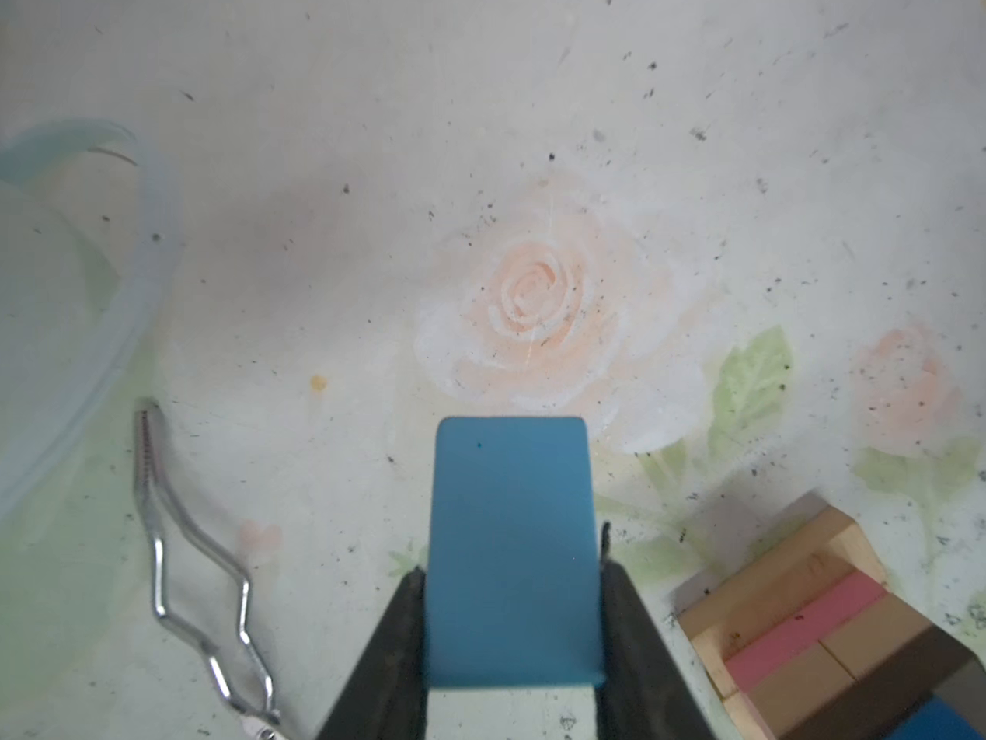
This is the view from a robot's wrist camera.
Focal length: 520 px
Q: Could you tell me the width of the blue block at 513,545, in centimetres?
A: 2.8
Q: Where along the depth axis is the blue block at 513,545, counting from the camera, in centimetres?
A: 8.7
